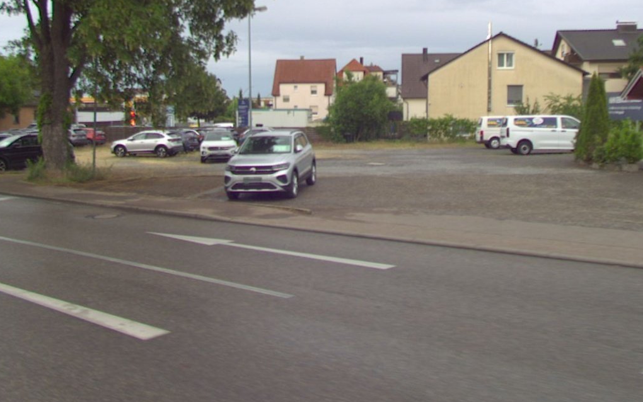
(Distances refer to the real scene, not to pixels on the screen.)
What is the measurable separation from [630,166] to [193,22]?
15.0 meters

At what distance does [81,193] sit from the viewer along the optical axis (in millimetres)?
17164

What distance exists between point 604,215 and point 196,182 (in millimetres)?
11848

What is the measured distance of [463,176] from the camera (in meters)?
19.7

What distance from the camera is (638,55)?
198ft

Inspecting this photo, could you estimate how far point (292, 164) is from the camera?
15365mm

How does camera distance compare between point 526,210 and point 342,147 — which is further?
point 342,147

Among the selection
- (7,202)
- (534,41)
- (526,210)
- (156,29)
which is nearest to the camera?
(526,210)

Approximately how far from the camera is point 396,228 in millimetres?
10330

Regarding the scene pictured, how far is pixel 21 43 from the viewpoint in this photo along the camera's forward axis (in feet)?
70.5

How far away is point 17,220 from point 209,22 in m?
9.94

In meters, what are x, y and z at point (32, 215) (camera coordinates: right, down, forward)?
(-6.15, 0.28, 13.41)

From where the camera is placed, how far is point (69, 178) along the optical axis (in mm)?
19716

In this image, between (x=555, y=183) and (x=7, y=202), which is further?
(x=555, y=183)

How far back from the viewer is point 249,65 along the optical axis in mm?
34173

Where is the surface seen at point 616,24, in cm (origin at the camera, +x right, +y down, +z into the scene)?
(3317, -1929, 6955)

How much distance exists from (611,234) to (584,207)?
3504 mm

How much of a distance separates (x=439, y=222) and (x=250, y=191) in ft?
17.8

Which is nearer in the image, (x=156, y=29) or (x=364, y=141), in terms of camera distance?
(x=156, y=29)

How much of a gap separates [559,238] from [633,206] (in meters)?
4.90

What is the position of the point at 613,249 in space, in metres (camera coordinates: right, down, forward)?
(3.66, 0.58, 8.02)

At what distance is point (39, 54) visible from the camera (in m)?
22.3

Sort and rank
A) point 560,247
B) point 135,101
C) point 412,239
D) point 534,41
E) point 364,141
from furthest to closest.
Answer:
point 534,41 > point 364,141 > point 135,101 > point 412,239 > point 560,247
